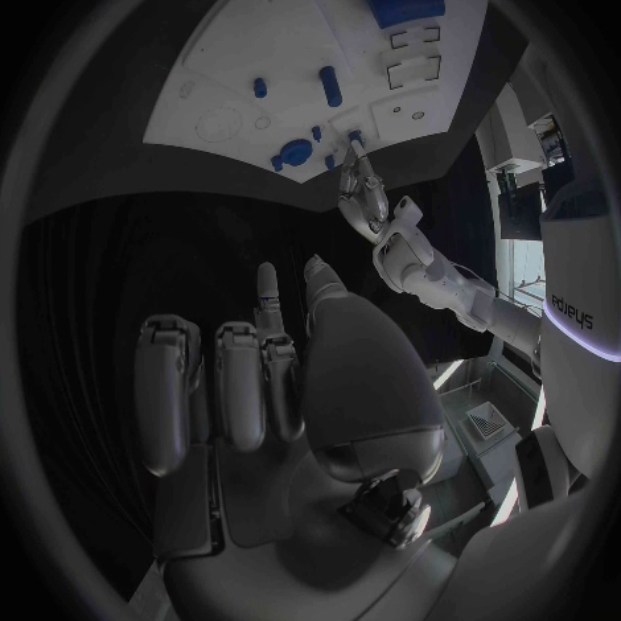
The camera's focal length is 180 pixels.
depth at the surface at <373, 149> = 13.0 inches
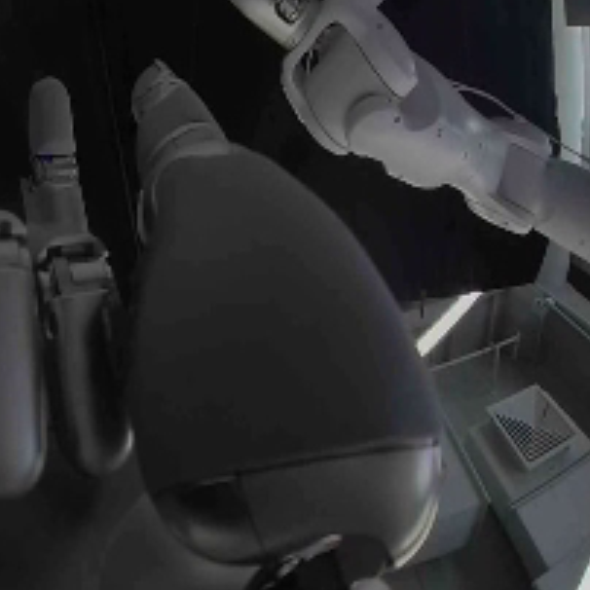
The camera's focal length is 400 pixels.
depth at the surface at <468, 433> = 121.1 inches
